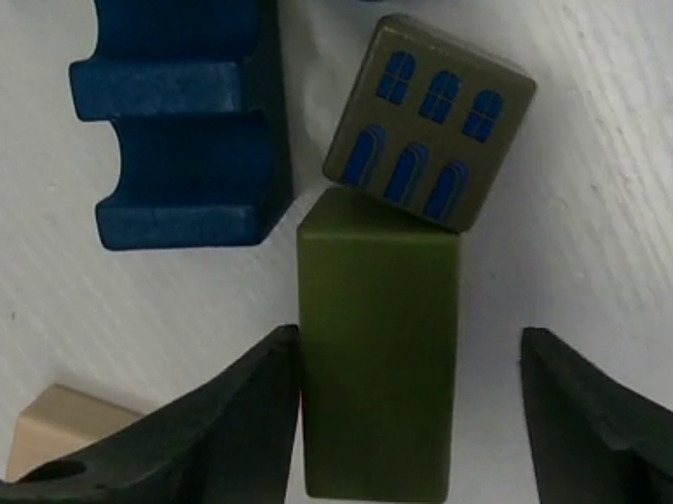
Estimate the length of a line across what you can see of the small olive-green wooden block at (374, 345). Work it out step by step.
True size ≈ 2.9 cm
Endpoints: (302, 343), (455, 348)
Size in pixels = √((455 − 302)² + (348 − 343)²) = 153 px
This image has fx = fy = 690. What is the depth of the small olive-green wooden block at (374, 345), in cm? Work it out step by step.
Depth = focal length × true size / size in pixels = 690 × 2.9 / 153 = 13.1 cm
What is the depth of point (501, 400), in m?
0.163
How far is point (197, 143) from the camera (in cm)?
12.7
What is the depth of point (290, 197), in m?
0.145
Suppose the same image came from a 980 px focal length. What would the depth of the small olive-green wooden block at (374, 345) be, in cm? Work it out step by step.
Depth = focal length × true size / size in pixels = 980 × 2.9 / 153 = 18.6 cm
